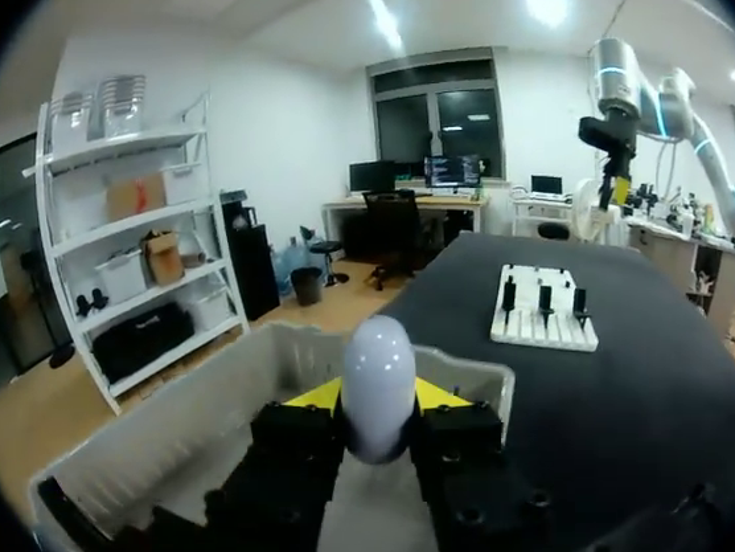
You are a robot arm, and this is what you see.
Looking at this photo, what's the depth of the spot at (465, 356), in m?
The depth is 0.310 meters.
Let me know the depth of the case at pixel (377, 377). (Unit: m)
Around 0.083 meters.
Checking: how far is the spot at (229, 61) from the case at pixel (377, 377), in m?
I'd say 2.815 meters.
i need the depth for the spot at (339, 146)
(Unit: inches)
Maybe 120.9 inches.
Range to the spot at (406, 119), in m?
It's 3.111 meters away.
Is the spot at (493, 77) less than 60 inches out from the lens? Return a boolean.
False
